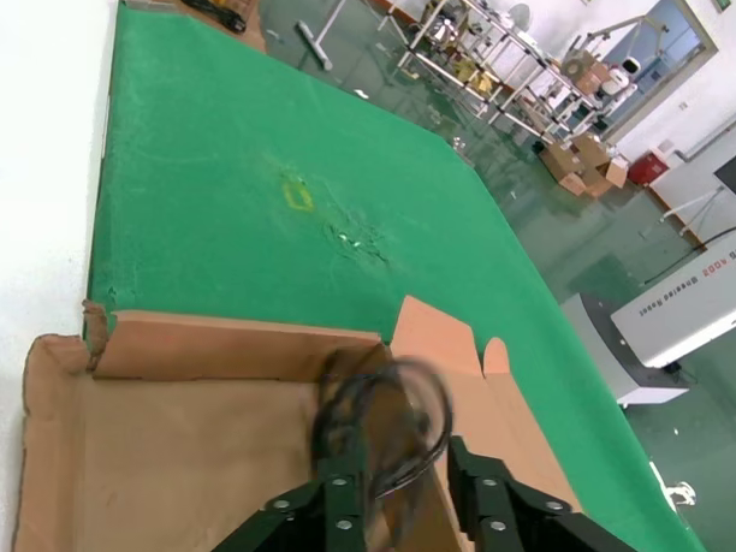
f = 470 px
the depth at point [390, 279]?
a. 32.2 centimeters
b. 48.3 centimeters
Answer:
b. 48.3 centimeters
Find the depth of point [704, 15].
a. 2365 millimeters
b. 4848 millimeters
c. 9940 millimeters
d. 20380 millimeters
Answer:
b. 4848 millimeters
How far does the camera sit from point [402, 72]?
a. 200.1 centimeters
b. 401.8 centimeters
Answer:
b. 401.8 centimeters
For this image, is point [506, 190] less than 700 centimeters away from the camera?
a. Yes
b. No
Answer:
a. Yes
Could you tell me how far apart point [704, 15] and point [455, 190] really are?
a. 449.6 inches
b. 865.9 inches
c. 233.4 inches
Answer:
c. 233.4 inches
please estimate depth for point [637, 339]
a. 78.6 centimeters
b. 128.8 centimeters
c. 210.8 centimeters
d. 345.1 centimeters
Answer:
c. 210.8 centimeters
